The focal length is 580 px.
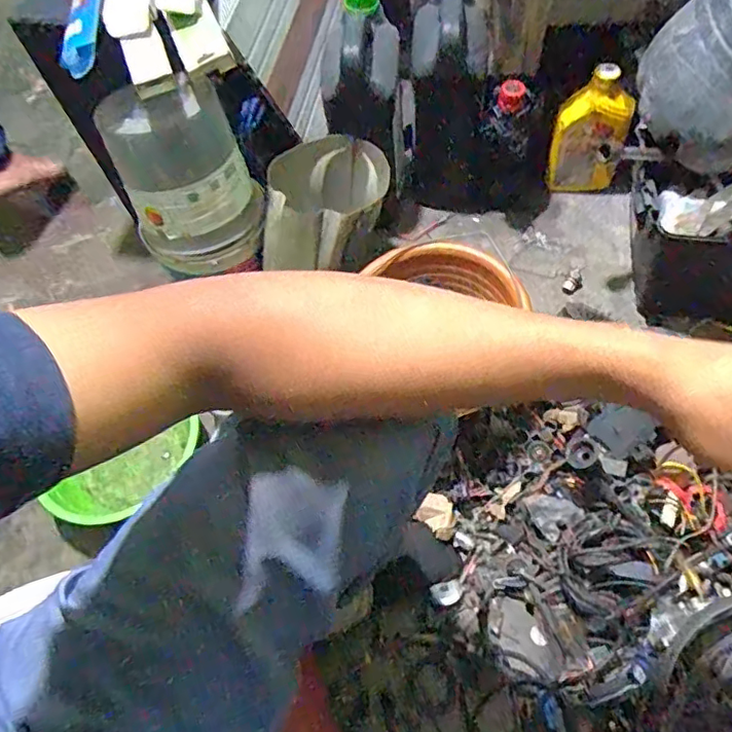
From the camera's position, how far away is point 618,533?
685 mm

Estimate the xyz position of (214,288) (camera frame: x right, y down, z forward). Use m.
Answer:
(-0.080, -0.041, 0.313)

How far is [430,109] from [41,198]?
0.72m

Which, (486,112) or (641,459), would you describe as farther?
(486,112)

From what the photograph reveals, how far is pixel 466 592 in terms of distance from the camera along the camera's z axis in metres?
0.74

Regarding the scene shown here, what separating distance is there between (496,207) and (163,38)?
2.040 ft

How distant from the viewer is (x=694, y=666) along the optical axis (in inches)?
23.91

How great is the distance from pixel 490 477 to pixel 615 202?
573 millimetres

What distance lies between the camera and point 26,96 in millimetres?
1292

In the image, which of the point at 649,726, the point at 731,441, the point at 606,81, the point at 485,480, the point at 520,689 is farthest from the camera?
the point at 606,81

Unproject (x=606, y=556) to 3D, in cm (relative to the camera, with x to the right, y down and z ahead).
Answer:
(28.3, 22.4, 67.7)

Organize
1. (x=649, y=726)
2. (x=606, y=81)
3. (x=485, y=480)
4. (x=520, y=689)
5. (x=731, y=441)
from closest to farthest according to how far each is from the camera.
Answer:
(x=731, y=441) → (x=649, y=726) → (x=520, y=689) → (x=485, y=480) → (x=606, y=81)

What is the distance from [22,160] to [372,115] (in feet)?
2.05

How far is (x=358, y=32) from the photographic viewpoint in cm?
82.4

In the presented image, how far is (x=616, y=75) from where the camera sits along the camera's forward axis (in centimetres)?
87.1

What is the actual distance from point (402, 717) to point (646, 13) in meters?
1.02

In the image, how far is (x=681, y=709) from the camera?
1.990 ft

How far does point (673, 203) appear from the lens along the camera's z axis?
81.8 cm

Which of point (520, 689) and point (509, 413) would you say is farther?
point (509, 413)

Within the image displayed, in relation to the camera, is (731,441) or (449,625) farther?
(449,625)

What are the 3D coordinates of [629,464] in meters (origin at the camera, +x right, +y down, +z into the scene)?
(0.331, 0.123, 0.720)

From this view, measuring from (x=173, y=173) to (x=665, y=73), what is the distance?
2.135 feet

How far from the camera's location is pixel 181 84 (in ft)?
2.32
